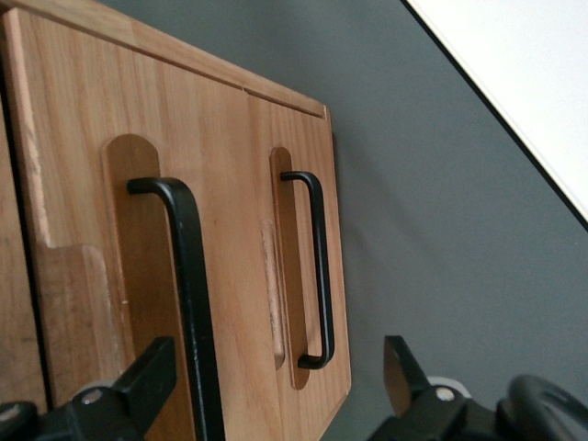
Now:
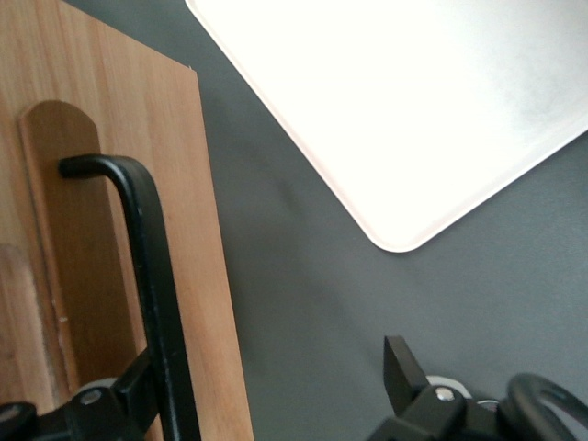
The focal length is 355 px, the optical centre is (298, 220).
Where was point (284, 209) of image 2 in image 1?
[483, 203]
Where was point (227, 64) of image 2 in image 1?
[427, 39]
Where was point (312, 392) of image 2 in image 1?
hidden
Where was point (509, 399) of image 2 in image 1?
on the gripper
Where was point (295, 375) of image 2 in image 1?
[475, 387]
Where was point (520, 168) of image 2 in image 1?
out of view
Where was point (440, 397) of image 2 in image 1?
on the gripper
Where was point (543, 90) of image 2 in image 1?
out of view
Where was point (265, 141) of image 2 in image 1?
[468, 126]
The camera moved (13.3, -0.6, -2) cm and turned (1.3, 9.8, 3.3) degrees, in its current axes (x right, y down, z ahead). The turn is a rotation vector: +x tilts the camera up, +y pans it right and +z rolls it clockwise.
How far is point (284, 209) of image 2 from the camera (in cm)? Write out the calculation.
In image 1: (483, 203)
Lens distortion: small
With the camera's turn undone = (483, 203) rotated by (-1.3, -9.8, -3.3) degrees = (410, 204)
Shift in x = 410 - 284 = 126 px
Pixels from centre = 410 - 298 = 112 px
Depth = (focal length * move right - pixels from centre * move ahead) / shift = (355 * 13.3 - 112 * (-2)) / 126 = (4721.5 - (-224)) / 126 = 4945.5 / 126 = 39.2 cm
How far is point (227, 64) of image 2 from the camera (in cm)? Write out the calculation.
In image 1: (427, 39)
Lens distortion: small
With the camera's turn undone = (427, 39) rotated by (-1.3, -9.8, -3.3) degrees = (351, 51)
Shift in x = 351 - 227 = 124 px
Pixels from centre = 351 - 298 = 53 px
Depth = (focal length * move right - pixels from centre * move ahead) / shift = (355 * 13.3 - 53 * (-2)) / 124 = (4721.5 - (-106)) / 124 = 4827.5 / 124 = 38.9 cm
